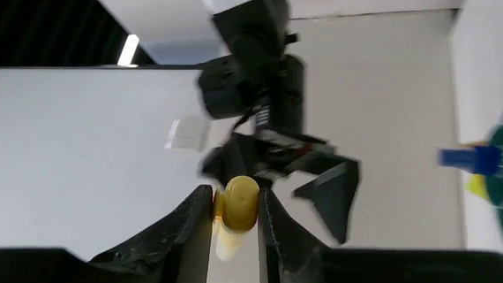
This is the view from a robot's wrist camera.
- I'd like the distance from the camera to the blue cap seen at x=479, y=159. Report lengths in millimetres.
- 255mm
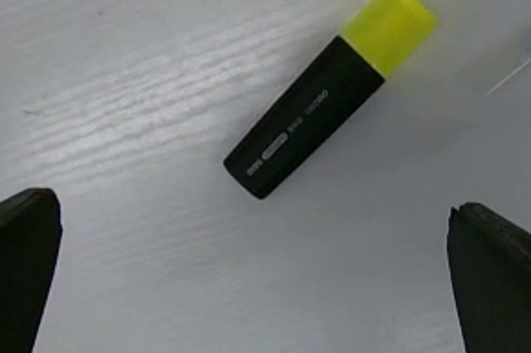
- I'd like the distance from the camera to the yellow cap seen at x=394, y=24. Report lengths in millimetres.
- 289mm
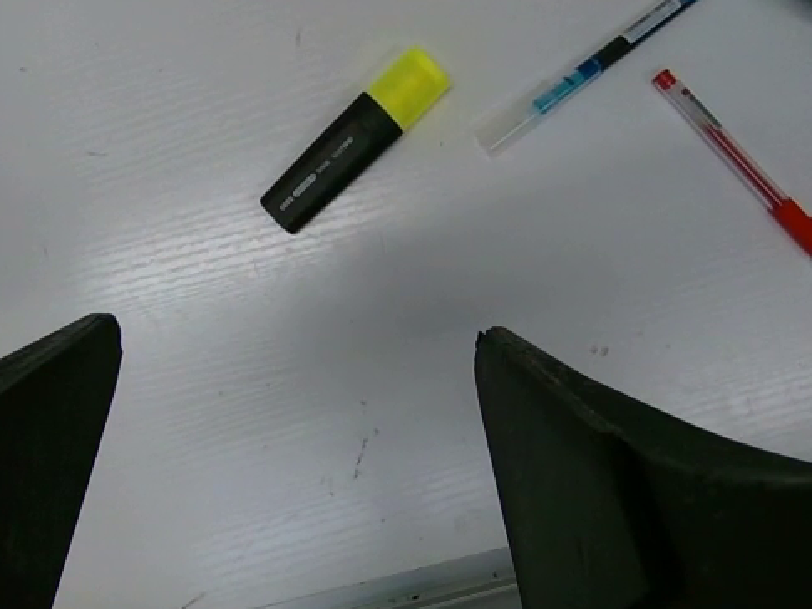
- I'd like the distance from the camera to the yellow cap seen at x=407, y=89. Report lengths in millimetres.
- 307mm
